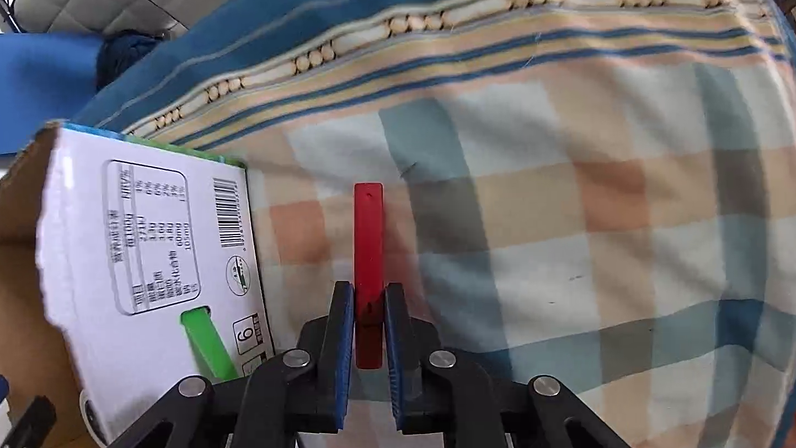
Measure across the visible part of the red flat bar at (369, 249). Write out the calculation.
Physical size ≈ 7.0 cm
Opposite edges: (369, 182), (369, 369)
Size in the image = 369 - 182 = 187 px
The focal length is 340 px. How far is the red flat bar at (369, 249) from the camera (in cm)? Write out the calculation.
Distance = focal length × physical size / size in the image = 340 × 7.0 / 187 = 12.7 cm
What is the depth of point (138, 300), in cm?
8.8
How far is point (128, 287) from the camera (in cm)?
8.5
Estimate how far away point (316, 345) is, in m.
0.088
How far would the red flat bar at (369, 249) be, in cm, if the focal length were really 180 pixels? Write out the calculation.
Distance = focal length × physical size / size in the image = 180 × 7.0 / 187 = 6.7 cm
